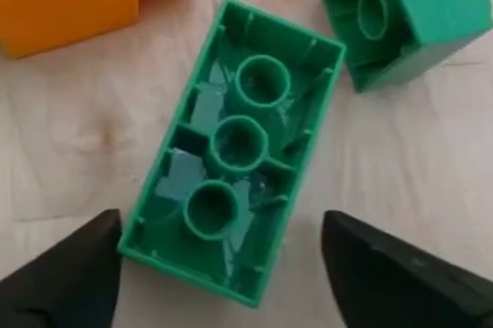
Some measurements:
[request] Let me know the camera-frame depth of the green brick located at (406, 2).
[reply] 9.7 centimeters
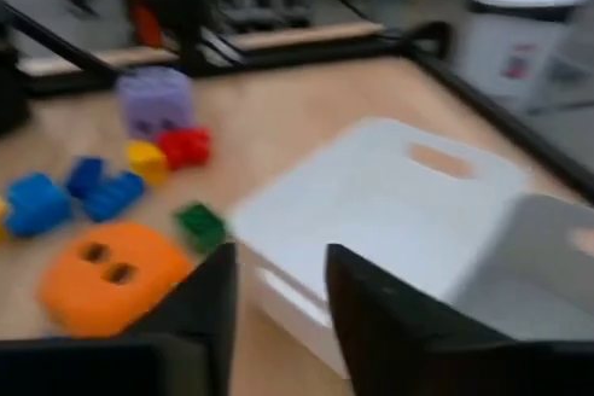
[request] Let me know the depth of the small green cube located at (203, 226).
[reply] 35.3 centimeters
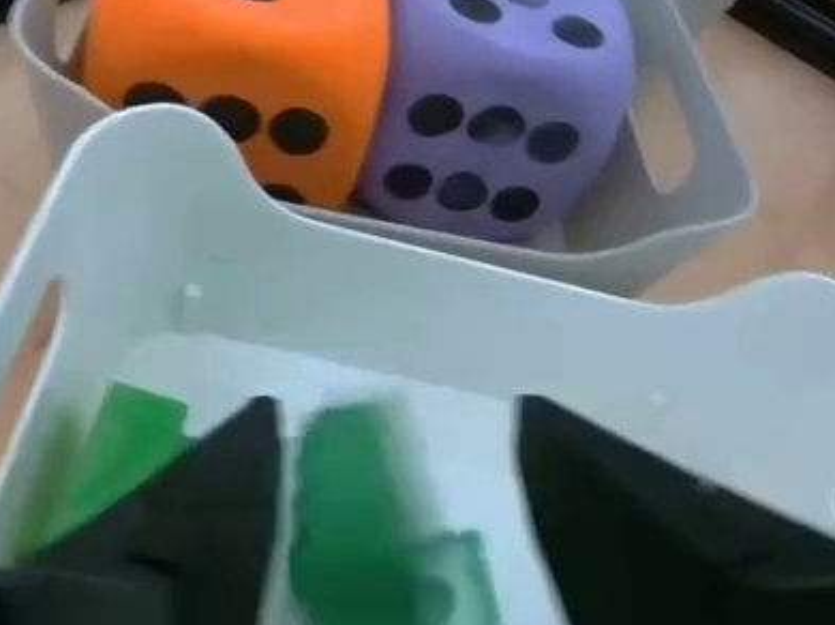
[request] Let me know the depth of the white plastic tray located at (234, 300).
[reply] 19.6 centimeters
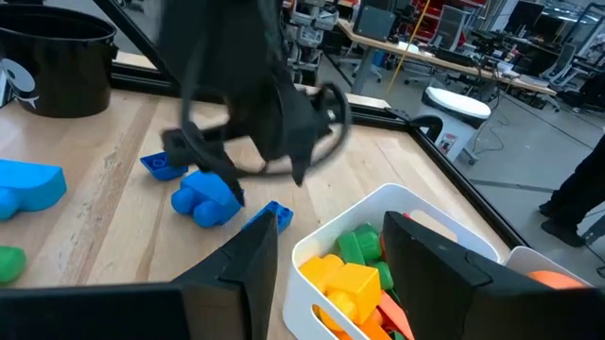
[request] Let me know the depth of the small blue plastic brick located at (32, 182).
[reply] 29.0 centimeters
